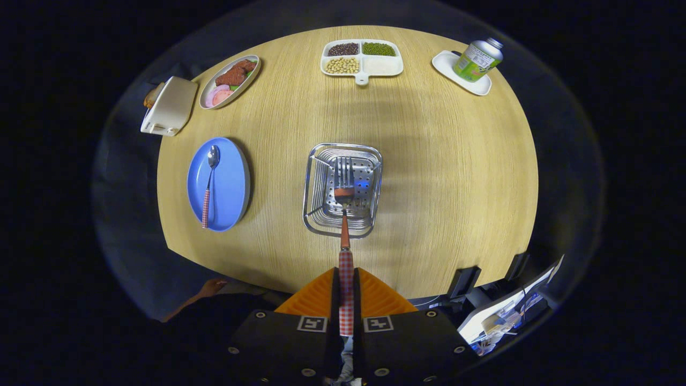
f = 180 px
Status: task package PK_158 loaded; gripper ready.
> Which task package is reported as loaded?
PK_158.
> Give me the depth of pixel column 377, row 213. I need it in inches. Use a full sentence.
The distance between the camera and pixel column 377, row 213 comes out to 10.7 in.
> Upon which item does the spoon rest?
On the blue plate.
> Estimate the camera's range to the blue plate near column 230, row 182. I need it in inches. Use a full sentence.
Seen from the camera, the blue plate near column 230, row 182 lies at a depth of 11.3 in.
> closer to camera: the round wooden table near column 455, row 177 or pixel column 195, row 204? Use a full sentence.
Between the round wooden table near column 455, row 177 and pixel column 195, row 204, the lens is nearest to the round wooden table near column 455, row 177.
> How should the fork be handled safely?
It should be held firmly by its handle, with the tines kept away from people.
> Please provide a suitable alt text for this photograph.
A robotic gripper holds a fork over a metal basket on a wooden table set with various dishes.
